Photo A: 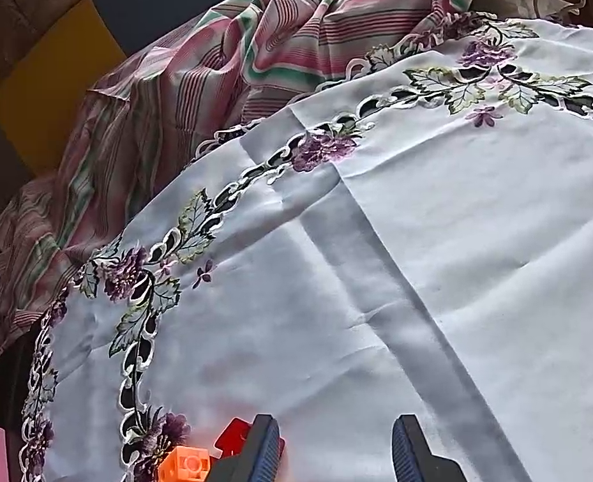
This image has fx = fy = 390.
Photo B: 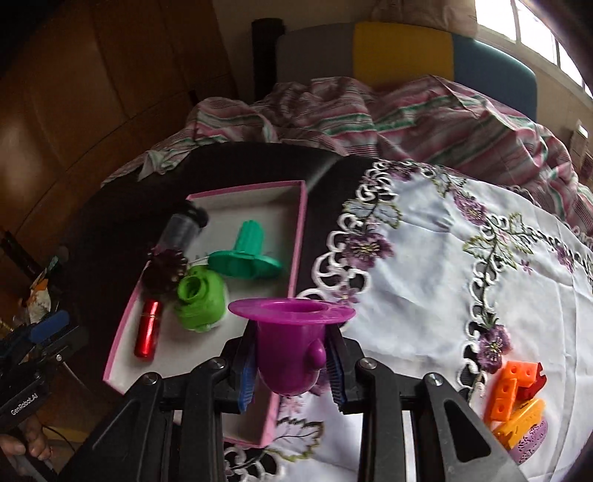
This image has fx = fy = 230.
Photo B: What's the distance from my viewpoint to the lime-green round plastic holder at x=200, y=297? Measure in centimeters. 19.6 centimeters
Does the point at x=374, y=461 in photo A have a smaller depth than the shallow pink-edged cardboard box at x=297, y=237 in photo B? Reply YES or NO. YES
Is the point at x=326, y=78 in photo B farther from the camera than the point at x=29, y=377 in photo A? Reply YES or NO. YES
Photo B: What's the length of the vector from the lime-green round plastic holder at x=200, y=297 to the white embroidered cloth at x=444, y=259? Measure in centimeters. 26.9 centimeters
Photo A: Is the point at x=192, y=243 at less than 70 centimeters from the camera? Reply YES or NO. YES
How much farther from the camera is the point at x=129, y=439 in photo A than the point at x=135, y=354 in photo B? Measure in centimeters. 6.6 centimeters
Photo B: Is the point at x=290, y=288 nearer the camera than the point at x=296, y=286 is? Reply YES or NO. YES
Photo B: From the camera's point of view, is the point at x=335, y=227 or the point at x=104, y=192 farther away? the point at x=104, y=192
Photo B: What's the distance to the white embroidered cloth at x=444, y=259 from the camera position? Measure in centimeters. 22.6 centimeters
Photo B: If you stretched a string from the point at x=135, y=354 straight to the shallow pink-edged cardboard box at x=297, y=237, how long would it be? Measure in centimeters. 21.2 centimeters
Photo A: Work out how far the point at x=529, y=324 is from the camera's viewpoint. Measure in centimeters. 17.0 centimeters
